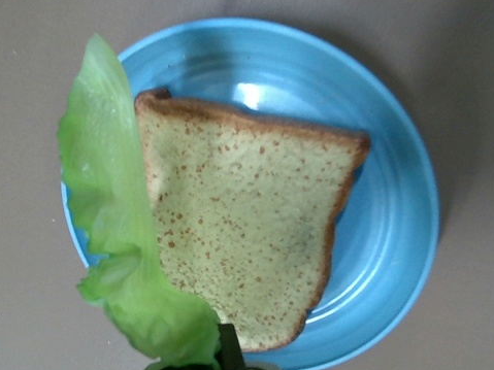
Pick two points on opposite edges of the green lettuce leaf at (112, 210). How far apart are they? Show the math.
True size ≈ 9.4 cm
Edges: (69, 95), (171, 365)
Size in the image = √((171 − 69)² + (365 − 95)²) = 289 px
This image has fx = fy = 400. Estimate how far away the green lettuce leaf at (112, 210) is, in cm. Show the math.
Depth = focal length × true size / size in the image = 400 × 9.4 / 289 = 13.0 cm
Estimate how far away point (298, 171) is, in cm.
19.1
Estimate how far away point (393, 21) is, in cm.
18.1
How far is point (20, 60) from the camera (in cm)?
23.6
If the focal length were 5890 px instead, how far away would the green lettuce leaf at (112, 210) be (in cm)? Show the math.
Depth = focal length × true size / size in the image = 5890 × 9.4 / 289 = 191.6 cm
